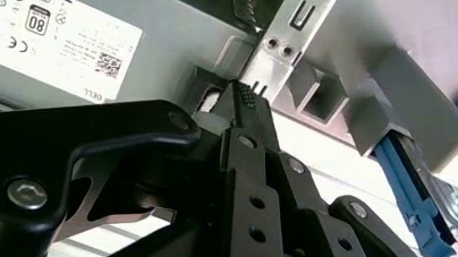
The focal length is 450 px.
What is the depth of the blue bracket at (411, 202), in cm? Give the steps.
Physical size: about 1.9 cm
Opposite edges: (400, 208), (428, 194)
Size in pixels = sqrt((428 - 400)^2 + (208 - 194)^2) = 31 px
Distance = focal length * physical size / size in pixels = 450 * 1.9 / 31 = 27.6 cm
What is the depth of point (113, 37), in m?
0.192
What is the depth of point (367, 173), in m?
0.422
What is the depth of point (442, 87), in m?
0.363
